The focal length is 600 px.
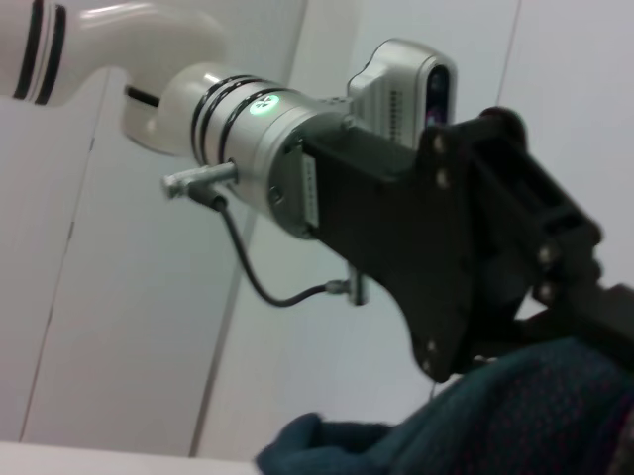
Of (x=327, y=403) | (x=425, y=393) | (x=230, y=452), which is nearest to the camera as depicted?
(x=425, y=393)

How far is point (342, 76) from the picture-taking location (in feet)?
2.947

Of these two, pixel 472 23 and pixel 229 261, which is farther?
pixel 229 261

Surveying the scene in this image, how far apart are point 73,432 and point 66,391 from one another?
0.085m

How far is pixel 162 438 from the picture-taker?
1200mm

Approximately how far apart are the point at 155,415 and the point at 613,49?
104.0cm

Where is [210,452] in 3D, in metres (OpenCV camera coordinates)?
(-0.202, 0.382, 1.082)

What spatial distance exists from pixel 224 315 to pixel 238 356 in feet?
0.515

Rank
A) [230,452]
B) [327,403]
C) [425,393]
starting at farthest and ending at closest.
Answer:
[230,452] → [327,403] → [425,393]

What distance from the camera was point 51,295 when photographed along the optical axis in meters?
1.141

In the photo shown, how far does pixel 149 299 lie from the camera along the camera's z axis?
1.175 m

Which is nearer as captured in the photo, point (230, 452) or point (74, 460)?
point (74, 460)

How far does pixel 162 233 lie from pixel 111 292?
149 mm

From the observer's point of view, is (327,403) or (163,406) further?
(163,406)

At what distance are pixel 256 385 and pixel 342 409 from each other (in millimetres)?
276

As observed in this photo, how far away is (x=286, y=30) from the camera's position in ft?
3.964

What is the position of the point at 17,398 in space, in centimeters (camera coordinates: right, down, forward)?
(-58.3, 30.3, 115.3)

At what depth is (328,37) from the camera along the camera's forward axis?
38.39 inches

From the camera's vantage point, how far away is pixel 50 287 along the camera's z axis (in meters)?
1.140

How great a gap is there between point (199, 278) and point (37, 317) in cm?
30.6

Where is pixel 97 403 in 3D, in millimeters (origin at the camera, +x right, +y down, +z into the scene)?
(-439, 319, 1176)

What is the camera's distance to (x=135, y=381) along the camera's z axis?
118.2 centimetres

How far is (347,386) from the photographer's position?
70.5 centimetres
